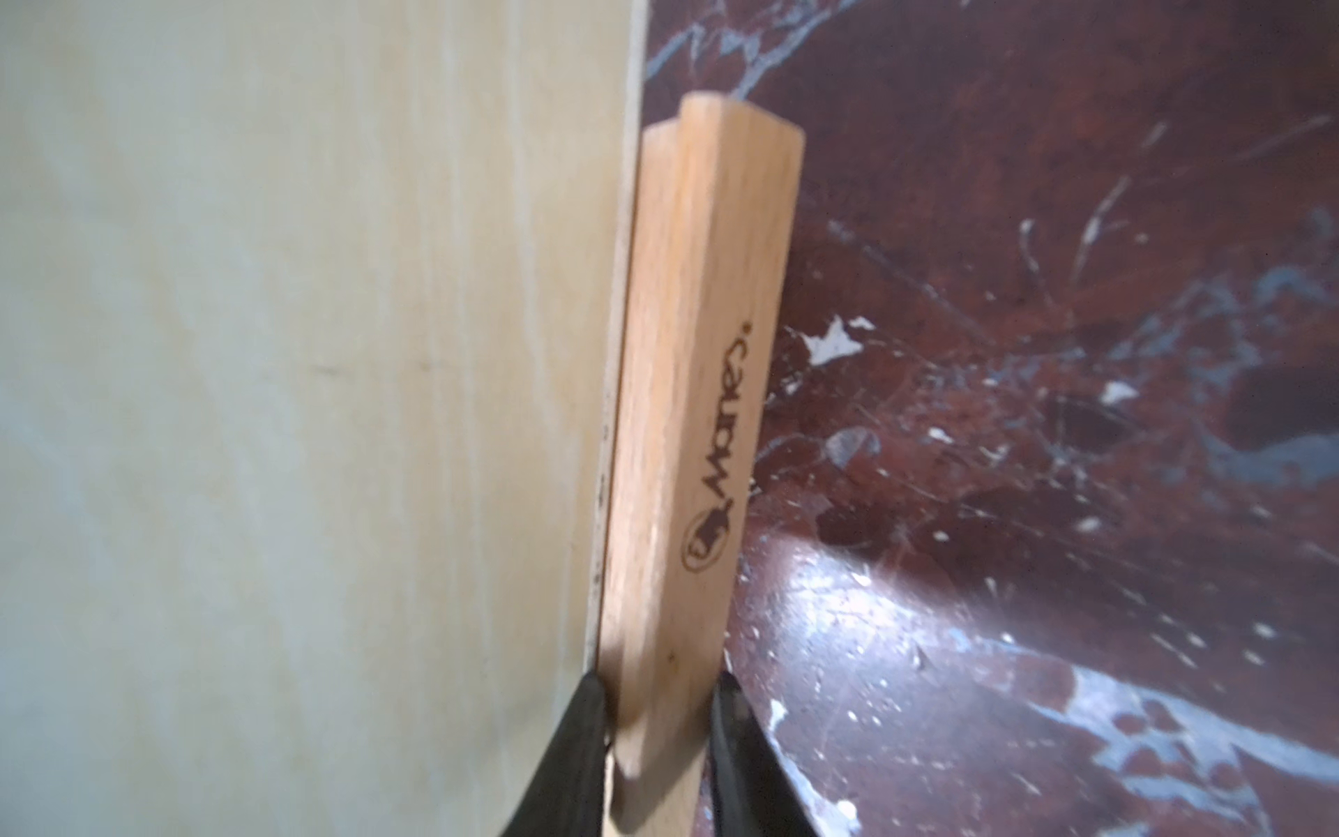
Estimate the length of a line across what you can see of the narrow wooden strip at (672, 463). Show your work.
Actual size ≈ 2.2 cm
Edges: (615, 456), (750, 474)
Size in the image = √((750 - 615)² + (474 - 456)²) = 136 px
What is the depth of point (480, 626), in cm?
7.6
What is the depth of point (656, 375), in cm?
6.8
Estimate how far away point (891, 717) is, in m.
0.12
